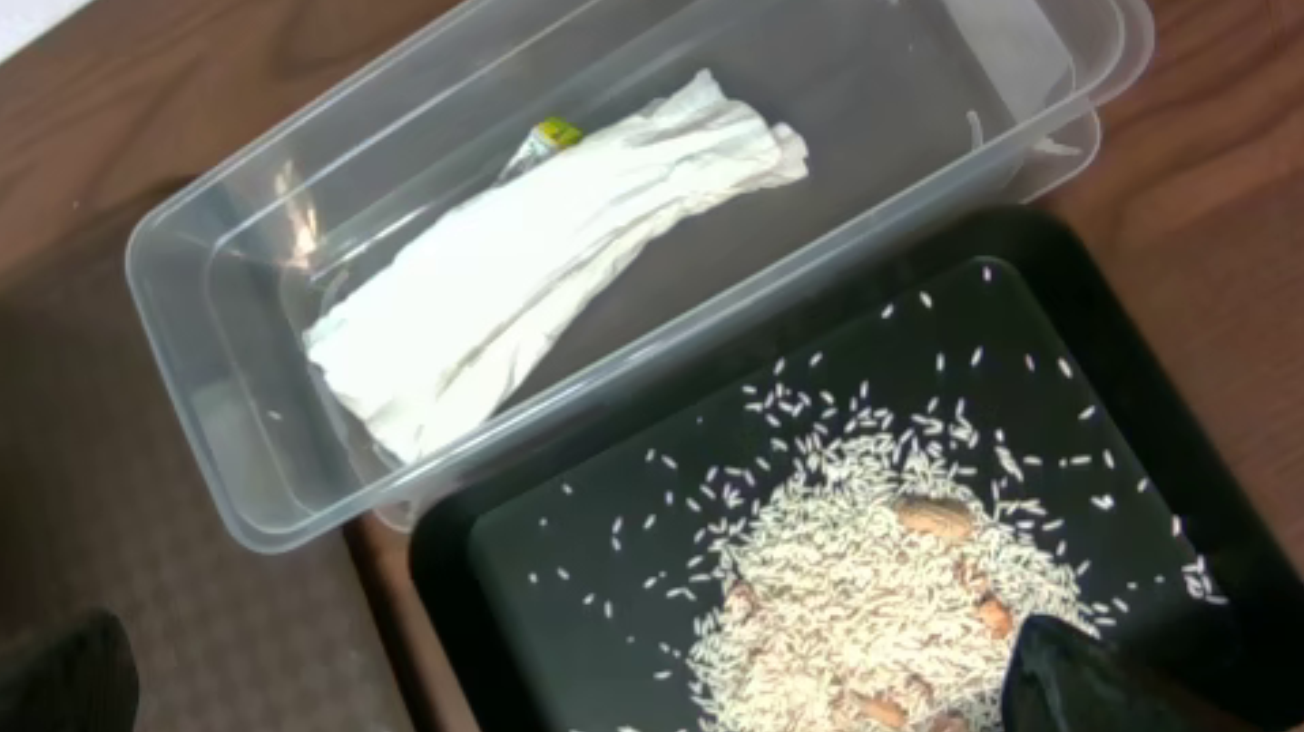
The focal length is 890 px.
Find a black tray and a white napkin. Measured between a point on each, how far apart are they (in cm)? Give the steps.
Black tray: pixel (556, 662), depth ≈ 36.5 cm
White napkin: pixel (431, 344), depth ≈ 35.0 cm
Difference in the image plane ≈ 14.0 cm
Depth difference = 36.5 - 35.0 = 1.5 cm
Straight-line distance = sqrt(difference in the image plane^2 + depth difference^2) = sqrt(14.0^2 + 1.5^2) = 14.1 cm
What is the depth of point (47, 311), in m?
0.447
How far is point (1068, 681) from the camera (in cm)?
8.4
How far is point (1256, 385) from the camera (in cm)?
31.1
